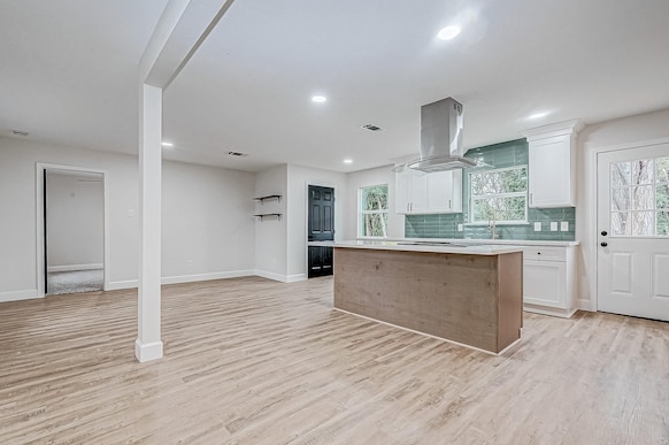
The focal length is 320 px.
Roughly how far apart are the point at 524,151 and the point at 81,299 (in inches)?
288

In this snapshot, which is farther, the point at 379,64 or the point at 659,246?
the point at 659,246

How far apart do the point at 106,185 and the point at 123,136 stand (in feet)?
5.04

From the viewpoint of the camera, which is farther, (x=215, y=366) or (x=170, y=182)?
(x=170, y=182)

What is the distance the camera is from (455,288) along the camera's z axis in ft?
10.5

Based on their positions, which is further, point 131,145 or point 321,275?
point 321,275

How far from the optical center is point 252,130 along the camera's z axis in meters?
4.61

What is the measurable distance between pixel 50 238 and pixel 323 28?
32.6 feet

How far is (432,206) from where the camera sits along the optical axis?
19.6 feet

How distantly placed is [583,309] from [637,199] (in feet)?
5.14

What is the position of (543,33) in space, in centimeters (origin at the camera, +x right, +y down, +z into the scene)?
(149, -135, 229)

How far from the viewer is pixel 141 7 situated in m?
2.05

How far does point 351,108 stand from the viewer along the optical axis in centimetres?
375

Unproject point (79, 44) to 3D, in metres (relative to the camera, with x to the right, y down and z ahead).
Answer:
(-1.98, -1.39, 2.46)

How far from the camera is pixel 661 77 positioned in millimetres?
2991

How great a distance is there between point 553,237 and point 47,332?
6.44 meters

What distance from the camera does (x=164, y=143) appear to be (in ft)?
17.3

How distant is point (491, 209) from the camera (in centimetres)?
538

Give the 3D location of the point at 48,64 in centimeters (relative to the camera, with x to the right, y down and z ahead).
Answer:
(-250, -138, 278)

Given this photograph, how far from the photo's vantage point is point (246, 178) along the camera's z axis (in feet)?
25.7

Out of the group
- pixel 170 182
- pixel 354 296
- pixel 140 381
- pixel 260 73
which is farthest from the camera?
pixel 170 182

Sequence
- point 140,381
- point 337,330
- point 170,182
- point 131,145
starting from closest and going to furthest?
point 140,381, point 337,330, point 131,145, point 170,182

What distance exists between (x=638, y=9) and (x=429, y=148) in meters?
1.92
